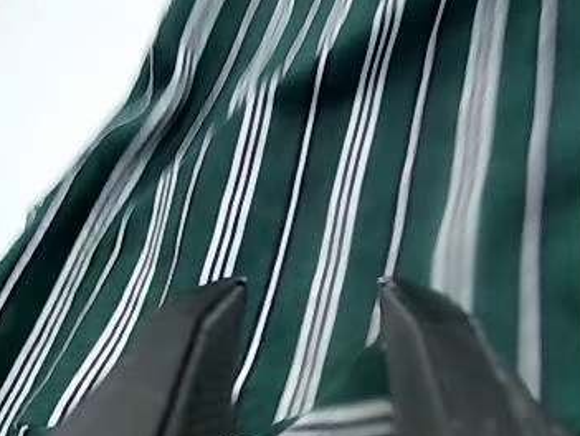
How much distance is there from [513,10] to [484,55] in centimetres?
2.1

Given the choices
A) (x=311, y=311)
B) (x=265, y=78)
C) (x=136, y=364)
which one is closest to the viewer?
(x=136, y=364)

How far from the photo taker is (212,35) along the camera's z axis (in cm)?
24.7

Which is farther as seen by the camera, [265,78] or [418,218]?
[265,78]

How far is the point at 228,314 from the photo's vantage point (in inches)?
3.12

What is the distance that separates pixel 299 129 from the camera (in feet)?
0.623

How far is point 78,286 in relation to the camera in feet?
0.658

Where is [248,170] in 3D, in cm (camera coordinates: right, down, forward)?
(-1.6, -1.8, 19.0)

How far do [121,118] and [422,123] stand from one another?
14.2 centimetres

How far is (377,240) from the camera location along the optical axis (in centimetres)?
15.6

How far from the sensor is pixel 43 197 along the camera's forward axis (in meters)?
0.233

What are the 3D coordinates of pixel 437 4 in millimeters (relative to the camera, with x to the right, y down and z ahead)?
(55, -80, 192)

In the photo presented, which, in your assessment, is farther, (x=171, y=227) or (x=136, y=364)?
(x=171, y=227)

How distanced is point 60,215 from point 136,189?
34mm

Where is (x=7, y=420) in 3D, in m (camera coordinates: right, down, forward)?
(-0.101, 0.073, 0.178)

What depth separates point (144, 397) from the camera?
2.43 inches

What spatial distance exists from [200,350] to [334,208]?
10.5 centimetres

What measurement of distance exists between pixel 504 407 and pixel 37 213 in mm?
212

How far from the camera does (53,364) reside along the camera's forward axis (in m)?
0.185

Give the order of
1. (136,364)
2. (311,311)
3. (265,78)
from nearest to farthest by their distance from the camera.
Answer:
(136,364), (311,311), (265,78)

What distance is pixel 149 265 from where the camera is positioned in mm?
191

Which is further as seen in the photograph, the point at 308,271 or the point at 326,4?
the point at 326,4
